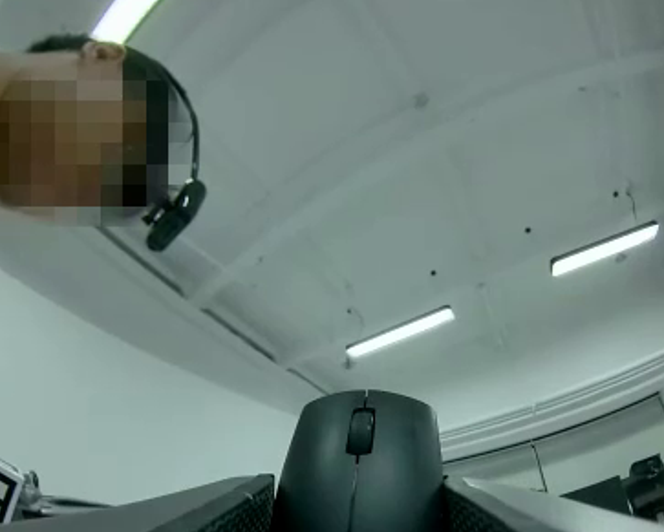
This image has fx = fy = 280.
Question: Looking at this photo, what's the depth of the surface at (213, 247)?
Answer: The camera is 2.791 m from the surface at (213, 247).

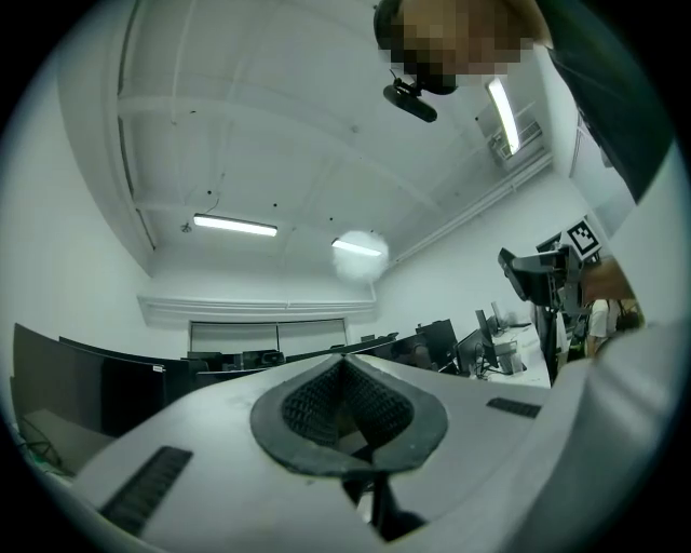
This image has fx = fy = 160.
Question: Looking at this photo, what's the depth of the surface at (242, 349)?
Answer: The camera is 2.862 m from the surface at (242, 349).

